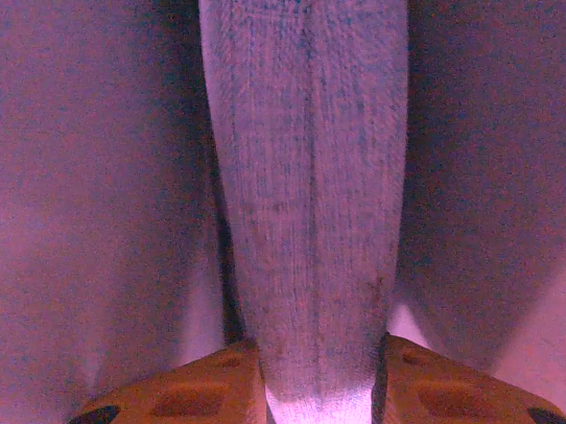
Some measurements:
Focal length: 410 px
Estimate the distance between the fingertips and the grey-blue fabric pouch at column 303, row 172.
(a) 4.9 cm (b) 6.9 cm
(a)
